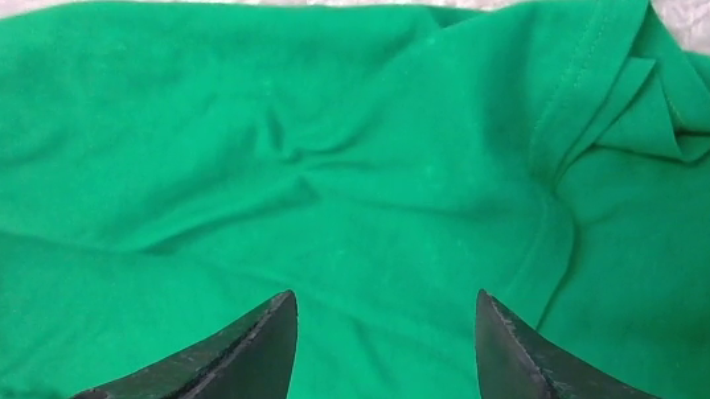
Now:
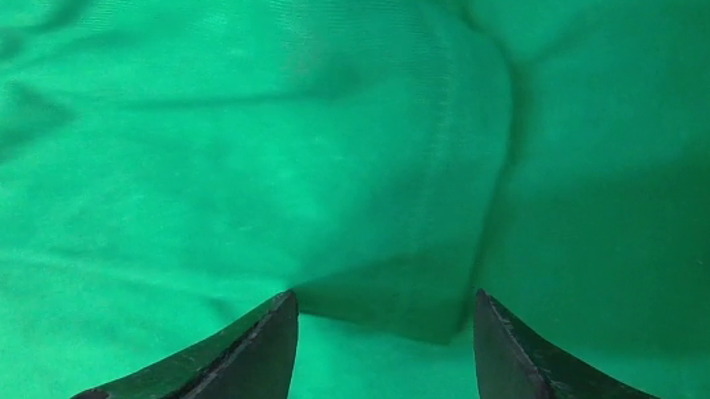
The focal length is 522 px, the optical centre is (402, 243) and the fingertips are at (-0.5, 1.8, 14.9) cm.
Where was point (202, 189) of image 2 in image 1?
[381, 256]
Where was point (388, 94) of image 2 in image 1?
[506, 225]
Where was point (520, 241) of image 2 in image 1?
[564, 329]
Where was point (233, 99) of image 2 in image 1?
[416, 207]
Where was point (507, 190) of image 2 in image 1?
[560, 297]
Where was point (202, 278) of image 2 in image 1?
[364, 308]
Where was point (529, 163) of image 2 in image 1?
[576, 282]
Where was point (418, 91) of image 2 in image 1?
[523, 226]
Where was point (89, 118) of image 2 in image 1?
[331, 202]
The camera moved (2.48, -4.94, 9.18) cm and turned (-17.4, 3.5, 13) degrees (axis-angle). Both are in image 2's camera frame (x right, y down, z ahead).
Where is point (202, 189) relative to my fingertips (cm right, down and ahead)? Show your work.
In image 1: (381, 256)
Lens distortion: small
With the camera's turn undone = (381, 256) rotated by (17.4, -3.5, -13) degrees = (333, 103)
Shift in x = 333 - 202 = 131 px
Pixels from centre = 333 - 402 = -69 px
Depth = (focal length * move right - pixels from centre * move ahead) / shift = (522 * 2.48 - (-69) * 9.18) / 131 = (1294.56 - (-633.42)) / 131 = 1927.98 / 131 = 14.7 cm
Right of the camera = (x - centre x) * depth / focal length = (202 - 402) * 14.7 / 522 = -5.6 cm
Down from the camera = (y - centre y) * depth / focal length = (189 - 243) * 14.7 / 522 = -1.5 cm
Offset = (right, down, depth) - fingertips = (-5.6, -1.5, 14.7) - (-0.5, 1.8, 14.9) = (-5.1, -3.3, -0.2) cm
Is that point where the fingertips would close? no
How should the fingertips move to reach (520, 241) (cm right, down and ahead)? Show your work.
In image 1: (564, 329)
Lens distortion: small
With the camera's turn undone = (564, 329) rotated by (17.4, -3.5, -13) degrees = (528, 136)
Shift in y = 136 - 241 = -105 px
Pixels from centre = 136 - 243 = -107 px
Depth = (focal length * move down - pixels from centre * move ahead) / shift = (522 * (-4.94) - (-107) * 9.18) / (-105) = (-2578.68 - (-982.26)) / (-105) = -1596.42 / (-105) = 15.2 cm
Right of the camera = (x - centre x) * depth / focal length = (520 - 402) * 15.2 / 522 = 3.4 cm
Down from the camera = (y - centre y) * depth / focal length = (241 - 243) * 15.2 / 522 = -0.1 cm
Offset = (right, down, depth) - fingertips = (3.4, -0.1, 15.2) - (-0.5, 1.8, 14.9) = (3.9, -1.9, 0.3) cm
Is that point where the fingertips would close? no
